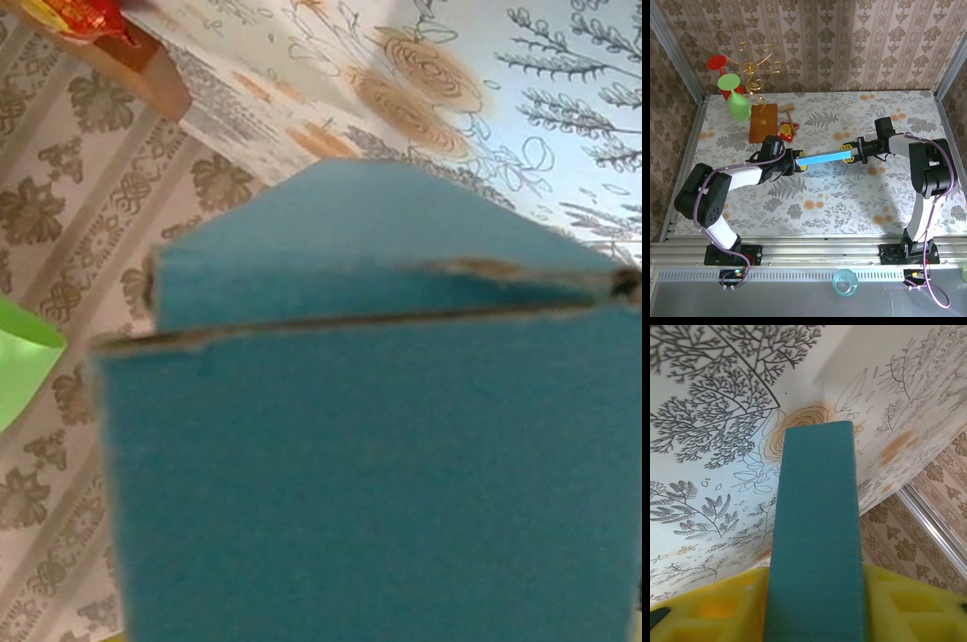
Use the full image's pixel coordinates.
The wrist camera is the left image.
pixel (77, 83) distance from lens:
743 millimetres
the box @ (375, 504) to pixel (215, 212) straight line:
742 millimetres
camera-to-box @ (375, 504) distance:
48 millimetres
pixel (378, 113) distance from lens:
219 millimetres
